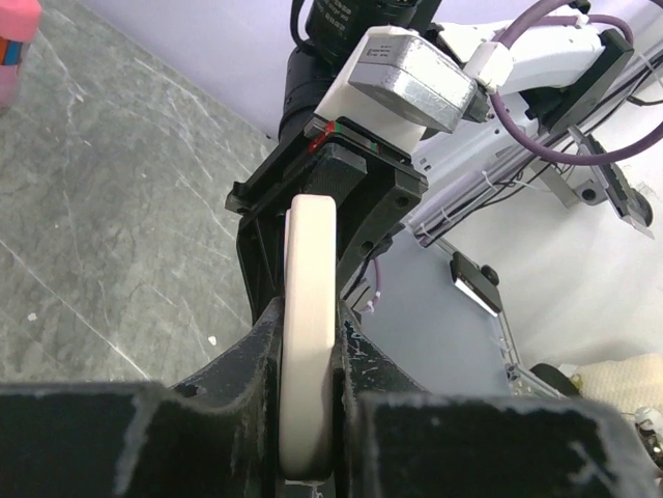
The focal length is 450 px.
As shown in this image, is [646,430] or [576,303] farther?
[576,303]

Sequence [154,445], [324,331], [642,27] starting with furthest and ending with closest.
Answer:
1. [642,27]
2. [324,331]
3. [154,445]

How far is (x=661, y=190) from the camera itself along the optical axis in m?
1.113

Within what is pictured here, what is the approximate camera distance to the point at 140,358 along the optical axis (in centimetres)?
39.5

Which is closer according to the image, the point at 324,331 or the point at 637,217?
the point at 324,331

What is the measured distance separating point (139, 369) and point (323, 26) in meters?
0.314

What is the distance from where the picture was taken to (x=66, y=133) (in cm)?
49.0

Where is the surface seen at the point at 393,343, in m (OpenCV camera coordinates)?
(0.091, 0.140, 0.660)

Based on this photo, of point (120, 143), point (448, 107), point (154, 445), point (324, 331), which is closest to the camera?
point (154, 445)

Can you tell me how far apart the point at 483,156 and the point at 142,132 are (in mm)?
424

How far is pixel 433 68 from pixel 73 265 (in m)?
0.367

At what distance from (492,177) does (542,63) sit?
0.472 metres

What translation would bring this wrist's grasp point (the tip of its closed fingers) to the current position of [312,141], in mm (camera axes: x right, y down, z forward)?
(-5, -73, 80)

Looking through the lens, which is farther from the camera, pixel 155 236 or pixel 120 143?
pixel 120 143

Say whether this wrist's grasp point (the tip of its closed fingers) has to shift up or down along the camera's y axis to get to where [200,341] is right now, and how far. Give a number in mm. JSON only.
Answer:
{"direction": "down", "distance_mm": 74}

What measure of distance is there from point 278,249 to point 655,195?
1231mm

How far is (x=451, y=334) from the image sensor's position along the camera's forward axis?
0.795 meters

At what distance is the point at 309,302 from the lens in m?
0.105

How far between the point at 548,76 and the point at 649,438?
2.740 ft

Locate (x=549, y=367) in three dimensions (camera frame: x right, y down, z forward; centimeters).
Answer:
(76.5, 41.7, 155.4)

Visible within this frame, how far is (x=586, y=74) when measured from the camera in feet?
1.427

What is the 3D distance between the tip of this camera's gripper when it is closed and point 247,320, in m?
0.372

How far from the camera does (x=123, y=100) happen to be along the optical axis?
58.3 cm

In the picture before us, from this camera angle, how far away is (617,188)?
2.263 feet

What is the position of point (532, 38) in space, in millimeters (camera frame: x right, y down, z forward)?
(170, -177, 375)

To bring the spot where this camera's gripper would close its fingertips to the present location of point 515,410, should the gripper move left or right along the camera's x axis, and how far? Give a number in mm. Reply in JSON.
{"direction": "right", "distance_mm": 19}

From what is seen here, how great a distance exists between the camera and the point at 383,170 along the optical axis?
0.758ft
